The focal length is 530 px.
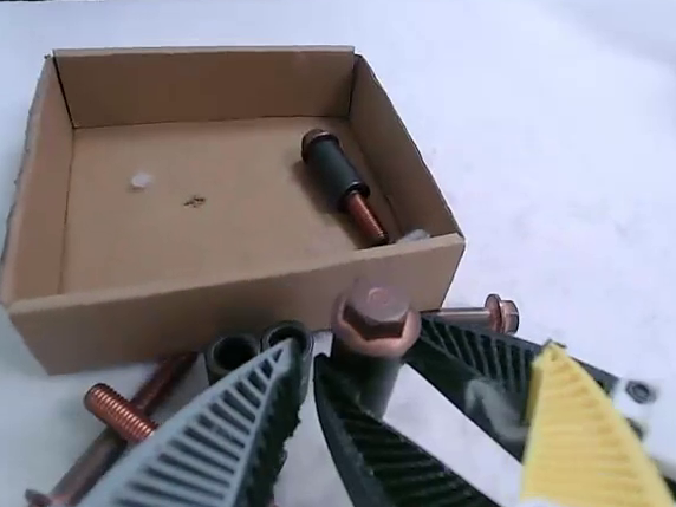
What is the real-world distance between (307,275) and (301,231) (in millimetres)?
61

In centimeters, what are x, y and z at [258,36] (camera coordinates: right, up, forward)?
(-4.8, 13.2, 32.3)

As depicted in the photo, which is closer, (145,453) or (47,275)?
(145,453)

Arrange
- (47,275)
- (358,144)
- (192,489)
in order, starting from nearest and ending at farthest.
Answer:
1. (192,489)
2. (47,275)
3. (358,144)

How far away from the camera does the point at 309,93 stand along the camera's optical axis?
0.930 feet

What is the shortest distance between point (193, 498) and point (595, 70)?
0.32 meters

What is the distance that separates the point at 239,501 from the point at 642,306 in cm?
19.9

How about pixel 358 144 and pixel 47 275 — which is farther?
pixel 358 144

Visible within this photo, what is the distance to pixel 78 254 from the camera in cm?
22.7

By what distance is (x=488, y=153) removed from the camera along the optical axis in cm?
27.1

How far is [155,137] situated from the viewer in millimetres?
274

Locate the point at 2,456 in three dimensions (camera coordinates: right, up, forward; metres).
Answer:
(-0.110, -0.067, 0.175)

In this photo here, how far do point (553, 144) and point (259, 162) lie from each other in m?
0.15

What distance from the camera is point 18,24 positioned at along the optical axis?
317mm

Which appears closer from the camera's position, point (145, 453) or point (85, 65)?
point (145, 453)

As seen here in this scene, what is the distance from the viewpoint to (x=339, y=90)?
0.28 m

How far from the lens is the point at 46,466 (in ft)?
0.57

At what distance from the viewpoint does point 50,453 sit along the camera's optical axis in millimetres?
176

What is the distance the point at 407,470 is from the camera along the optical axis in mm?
92

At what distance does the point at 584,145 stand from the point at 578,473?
229mm

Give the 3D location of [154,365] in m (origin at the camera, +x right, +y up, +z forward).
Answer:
(-0.069, -0.042, 0.200)

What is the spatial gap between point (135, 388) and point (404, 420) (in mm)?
98

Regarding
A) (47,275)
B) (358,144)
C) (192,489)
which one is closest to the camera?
(192,489)
